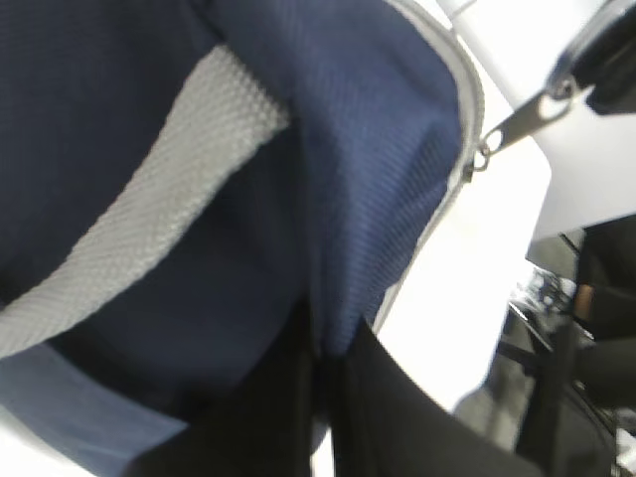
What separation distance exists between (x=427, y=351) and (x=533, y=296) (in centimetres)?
91.1

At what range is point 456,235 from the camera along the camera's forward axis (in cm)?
49.4

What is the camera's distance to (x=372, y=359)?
9.0 cm

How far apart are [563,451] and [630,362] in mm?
115

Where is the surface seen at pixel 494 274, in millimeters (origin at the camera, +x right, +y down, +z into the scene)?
(183, 55, 511)

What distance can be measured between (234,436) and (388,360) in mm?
36

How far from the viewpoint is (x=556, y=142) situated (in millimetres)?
683

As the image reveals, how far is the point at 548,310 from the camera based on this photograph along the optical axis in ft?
3.997

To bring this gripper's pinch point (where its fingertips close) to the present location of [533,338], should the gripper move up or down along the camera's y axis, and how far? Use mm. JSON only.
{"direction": "down", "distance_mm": 303}

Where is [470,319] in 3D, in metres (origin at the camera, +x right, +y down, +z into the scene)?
(0.145, 0.092, 0.466)

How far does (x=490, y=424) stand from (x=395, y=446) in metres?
1.480

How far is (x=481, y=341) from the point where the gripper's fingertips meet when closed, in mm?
386

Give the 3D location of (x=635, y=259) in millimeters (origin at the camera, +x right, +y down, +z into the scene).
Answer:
(950, 113, 1478)

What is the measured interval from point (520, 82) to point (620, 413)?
42.0 centimetres

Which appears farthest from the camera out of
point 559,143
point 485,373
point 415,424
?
point 559,143

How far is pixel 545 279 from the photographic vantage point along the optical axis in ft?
3.914

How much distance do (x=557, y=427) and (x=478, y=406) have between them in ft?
3.076

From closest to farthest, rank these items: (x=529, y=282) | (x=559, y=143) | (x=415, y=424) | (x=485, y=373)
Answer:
(x=415, y=424)
(x=485, y=373)
(x=559, y=143)
(x=529, y=282)

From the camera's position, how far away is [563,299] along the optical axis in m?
1.189

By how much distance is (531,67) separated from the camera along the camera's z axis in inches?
25.62

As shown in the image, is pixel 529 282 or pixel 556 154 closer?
pixel 556 154

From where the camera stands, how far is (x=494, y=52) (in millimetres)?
662

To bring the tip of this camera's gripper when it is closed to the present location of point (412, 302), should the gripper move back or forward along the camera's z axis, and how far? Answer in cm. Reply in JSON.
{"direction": "forward", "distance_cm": 30.9}

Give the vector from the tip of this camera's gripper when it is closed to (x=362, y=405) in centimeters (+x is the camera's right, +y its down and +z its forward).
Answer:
(0.4, -0.4, -4.6)

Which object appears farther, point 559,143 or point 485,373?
point 559,143

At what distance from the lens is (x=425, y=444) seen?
0.062 metres

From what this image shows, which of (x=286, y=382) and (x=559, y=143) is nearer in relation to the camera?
(x=286, y=382)
